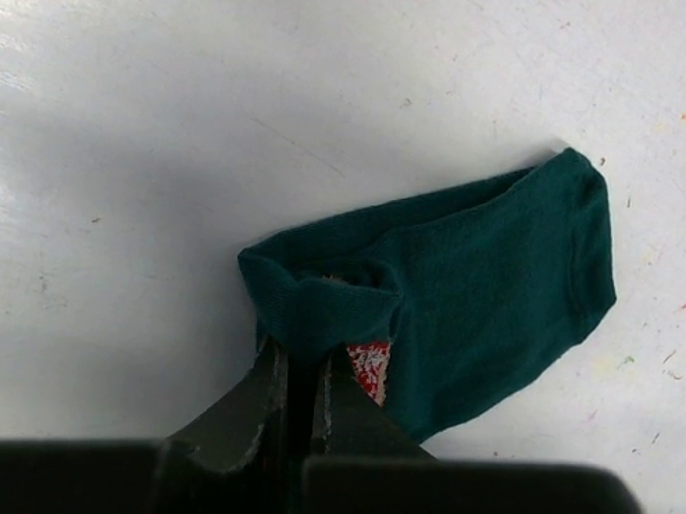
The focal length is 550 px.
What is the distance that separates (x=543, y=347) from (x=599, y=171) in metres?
0.069

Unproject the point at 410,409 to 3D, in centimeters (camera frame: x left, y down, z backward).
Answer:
(-2.3, 5.2, -18.2)

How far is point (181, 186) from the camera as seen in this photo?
139 mm

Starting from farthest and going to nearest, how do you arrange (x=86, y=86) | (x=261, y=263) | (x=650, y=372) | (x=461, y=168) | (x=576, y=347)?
(x=650, y=372) → (x=576, y=347) → (x=461, y=168) → (x=261, y=263) → (x=86, y=86)

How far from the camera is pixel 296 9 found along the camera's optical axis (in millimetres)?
138

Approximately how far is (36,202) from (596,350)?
0.724 ft

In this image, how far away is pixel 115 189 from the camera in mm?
133

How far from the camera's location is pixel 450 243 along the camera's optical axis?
0.172 m

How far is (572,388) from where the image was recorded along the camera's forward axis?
0.782ft

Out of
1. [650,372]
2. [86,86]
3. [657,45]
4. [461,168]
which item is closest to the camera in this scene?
[86,86]

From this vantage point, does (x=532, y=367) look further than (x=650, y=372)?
No

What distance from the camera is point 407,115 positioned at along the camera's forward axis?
0.161 m

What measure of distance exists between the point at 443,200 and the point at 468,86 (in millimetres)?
35

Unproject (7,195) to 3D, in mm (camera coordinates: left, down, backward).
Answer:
(77, -14, -123)

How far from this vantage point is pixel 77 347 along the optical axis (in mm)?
140

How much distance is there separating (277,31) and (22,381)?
110 millimetres

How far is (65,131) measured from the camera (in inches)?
4.89

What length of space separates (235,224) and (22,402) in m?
0.072

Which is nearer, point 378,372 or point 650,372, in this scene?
point 378,372

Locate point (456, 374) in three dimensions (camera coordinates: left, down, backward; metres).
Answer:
(-0.040, 0.041, -0.190)

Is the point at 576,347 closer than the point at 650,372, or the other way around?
the point at 576,347

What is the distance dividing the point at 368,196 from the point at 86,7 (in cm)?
8.6

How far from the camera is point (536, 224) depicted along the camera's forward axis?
0.610ft
